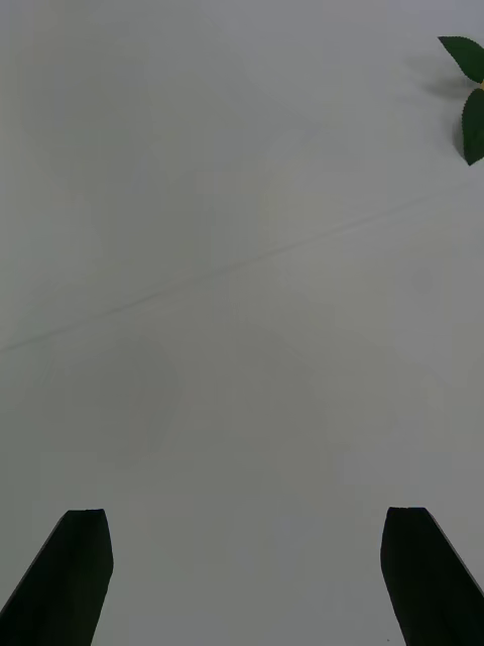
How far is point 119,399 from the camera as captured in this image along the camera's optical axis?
0.306m

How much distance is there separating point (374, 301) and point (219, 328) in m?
0.125

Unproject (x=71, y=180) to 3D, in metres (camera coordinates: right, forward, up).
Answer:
(-0.165, 0.391, 0.143)

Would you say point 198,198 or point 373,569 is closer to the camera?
point 373,569

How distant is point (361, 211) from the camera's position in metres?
0.344

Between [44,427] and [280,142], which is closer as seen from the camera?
[44,427]

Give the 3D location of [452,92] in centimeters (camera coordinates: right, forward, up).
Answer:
(21.0, 38.2, 22.6)

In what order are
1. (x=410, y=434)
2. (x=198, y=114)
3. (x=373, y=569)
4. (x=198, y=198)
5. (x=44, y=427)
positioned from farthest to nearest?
(x=198, y=114), (x=198, y=198), (x=44, y=427), (x=410, y=434), (x=373, y=569)

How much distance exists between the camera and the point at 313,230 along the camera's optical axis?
342mm

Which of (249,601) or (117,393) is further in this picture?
(117,393)

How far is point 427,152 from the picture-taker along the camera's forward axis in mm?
359

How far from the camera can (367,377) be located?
0.960 ft

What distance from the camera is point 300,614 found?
244 millimetres

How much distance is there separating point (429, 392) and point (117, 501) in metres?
0.236

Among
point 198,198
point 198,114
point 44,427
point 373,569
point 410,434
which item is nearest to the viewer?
point 373,569

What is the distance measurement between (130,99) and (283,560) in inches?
17.89

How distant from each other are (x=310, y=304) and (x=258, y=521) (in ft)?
0.537

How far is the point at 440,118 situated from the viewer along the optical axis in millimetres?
372

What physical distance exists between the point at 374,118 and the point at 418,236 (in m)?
0.137

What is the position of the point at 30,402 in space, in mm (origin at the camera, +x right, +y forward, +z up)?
(-163, 312, -62)

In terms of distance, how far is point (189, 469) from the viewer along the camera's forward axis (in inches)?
11.10

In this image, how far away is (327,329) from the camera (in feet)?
1.013

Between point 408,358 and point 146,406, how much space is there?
0.657ft
